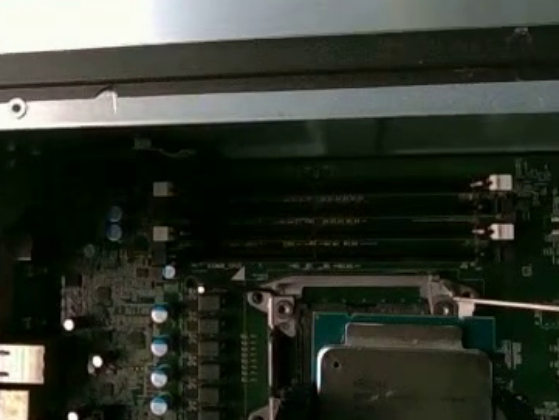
The spot at <350, 107> is at a depth of 0.13 m.
As the crow flies, the spot at <387, 312> to the spot at <59, 395> is 0.16 m.
Checking the spot at <160, 332> against the spot at <429, 371>, the one with less depth is the spot at <429, 371>.
In this image, the depth of the spot at <387, 312> is roughly 0.28 m.
The estimated distance from the spot at <429, 371> to the spot at <160, 332> is 0.17 m.
The camera sees the spot at <59, 395> at a depth of 0.29 m.
The depth at the spot at <37, 261> is 0.29 m.
